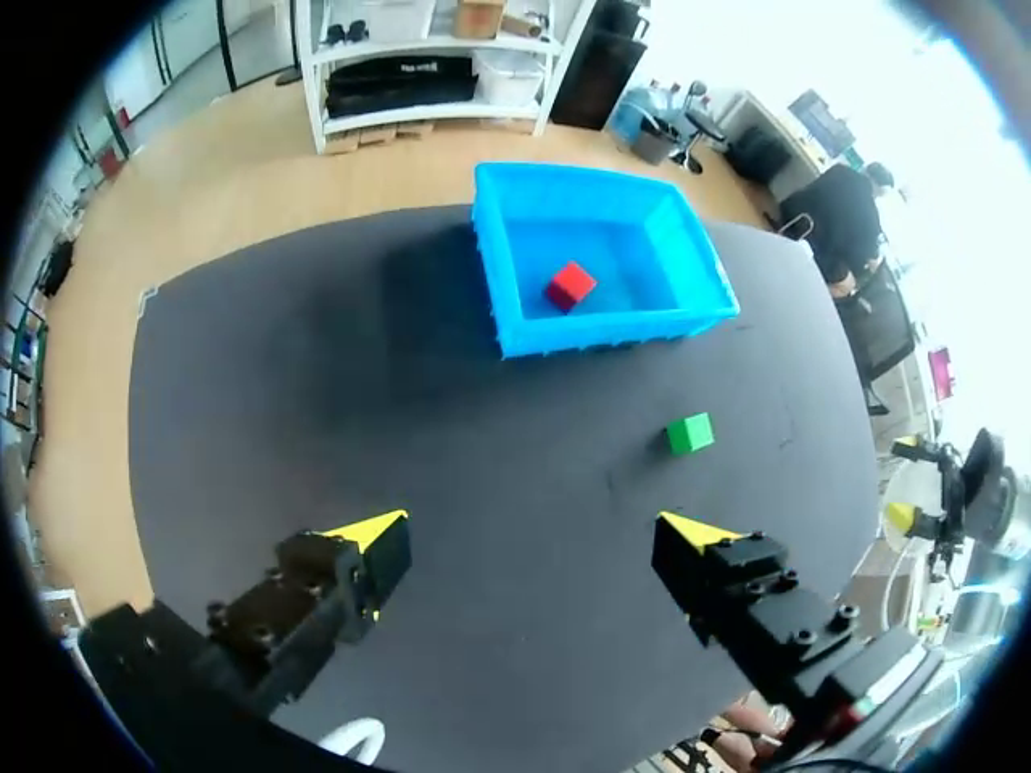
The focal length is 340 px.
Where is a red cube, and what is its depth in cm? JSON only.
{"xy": [567, 285], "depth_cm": 27.2}
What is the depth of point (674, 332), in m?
0.306
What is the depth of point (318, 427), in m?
0.224
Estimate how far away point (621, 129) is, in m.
1.430
